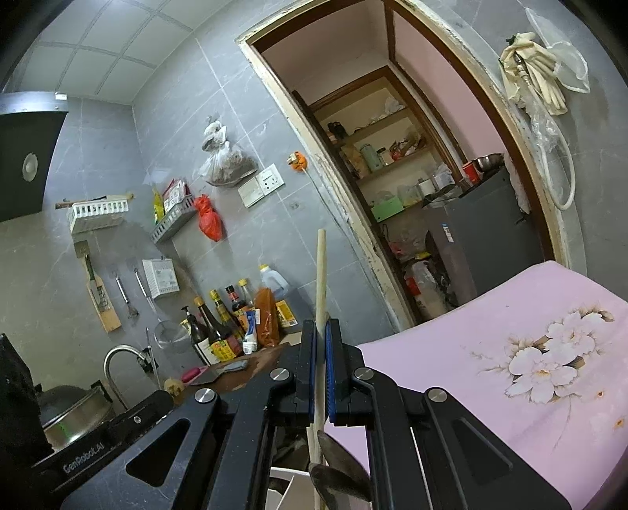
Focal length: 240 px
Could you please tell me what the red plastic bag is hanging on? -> The red plastic bag is hanging on the grey tiled wall, below the white electrical outlets and beside a small rack.
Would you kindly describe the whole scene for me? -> This is a kitchen with grey tiled walls, where bottles stand along a counter near a curved metal faucet and racks and utensils hang above. A doorway leads to a small room with full shelves and a dark grey cabinet-like appliance. A pink floral cloth covers a surface on the right, and black gripper jaws hold a pale stick in the foreground.
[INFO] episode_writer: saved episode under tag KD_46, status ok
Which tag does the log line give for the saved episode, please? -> KD_46
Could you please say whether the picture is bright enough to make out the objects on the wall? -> Yes, the wall is lit well enough to make out the objects hanging on it.
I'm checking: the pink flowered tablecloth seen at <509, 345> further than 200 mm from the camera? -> Yes.
